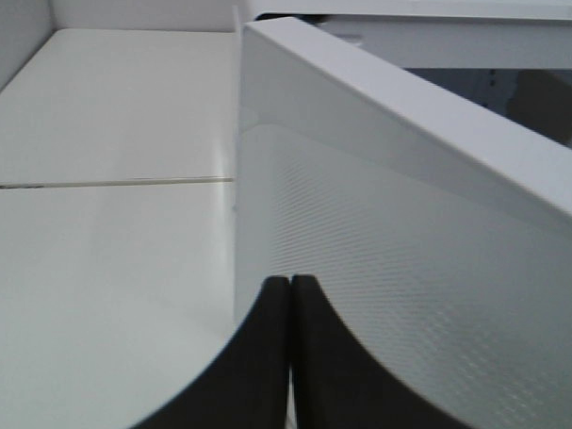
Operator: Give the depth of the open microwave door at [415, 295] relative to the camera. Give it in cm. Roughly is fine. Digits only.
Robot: 16
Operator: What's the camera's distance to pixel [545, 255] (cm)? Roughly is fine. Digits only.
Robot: 11
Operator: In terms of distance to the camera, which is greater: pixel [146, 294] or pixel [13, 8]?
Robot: pixel [13, 8]
